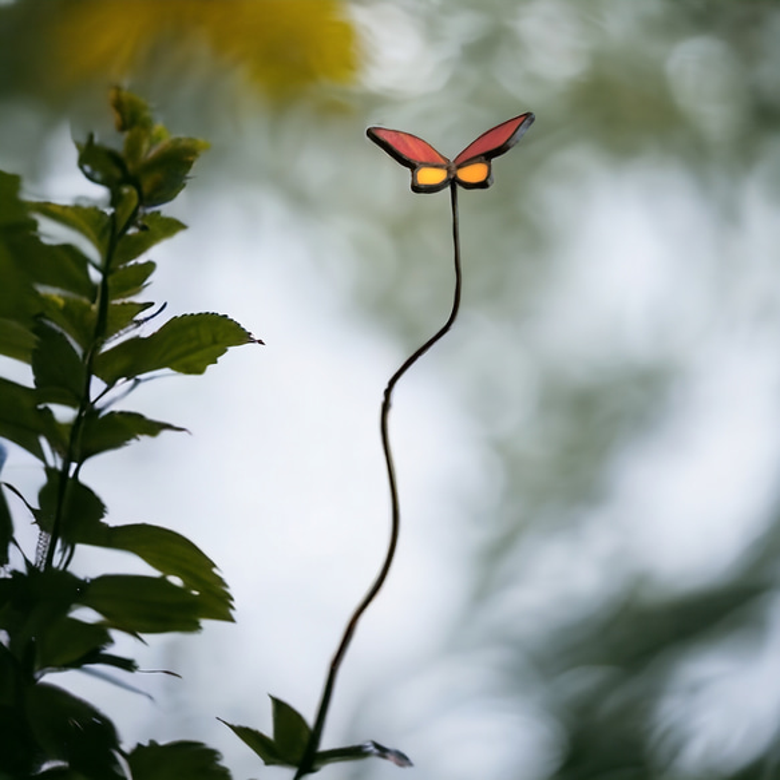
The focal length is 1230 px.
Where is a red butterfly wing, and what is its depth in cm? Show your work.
Position in the image: (406, 147)
Opposite edges: (365, 131), (446, 163)
Span in the image = sqrt((446 - 365)^2 + (163 - 131)^2) = 87 px
Real span: about 4.0 cm
Distance = focal length * real span / span in the image = 1230 * 4.0 / 87 = 56.6 cm
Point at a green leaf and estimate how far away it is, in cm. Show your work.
Position in the image: (173, 348)
Opposite edges: (95, 368), (246, 331)
Span in the image = sqrt((246 - 95)^2 + (368 - 331)^2) = 155 px
Real span: about 7.0 cm
Distance = focal length * real span / span in the image = 1230 * 7.0 / 155 = 55.5 cm
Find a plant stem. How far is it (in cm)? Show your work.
Position in the image: (88, 388)
Opposite edges: (48, 567), (137, 206)
Span in the image = sqrt((137 - 48)^2 + (567 - 206)^2) = 372 px
Real span: about 16.5 cm
Distance = focal length * real span / span in the image = 1230 * 16.5 / 372 = 54.6 cm
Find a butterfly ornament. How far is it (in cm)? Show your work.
Position in the image: (456, 167)
Opposite edges: (371, 139), (522, 137)
Span in the image = sqrt((522 - 371)^2 + (139 - 137)^2) = 151 px
Real span: about 7.0 cm
Distance = focal length * real span / span in the image = 1230 * 7.0 / 151 = 57.0 cm
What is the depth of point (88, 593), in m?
0.541
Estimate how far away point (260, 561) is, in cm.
75.7
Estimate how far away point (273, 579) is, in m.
0.757
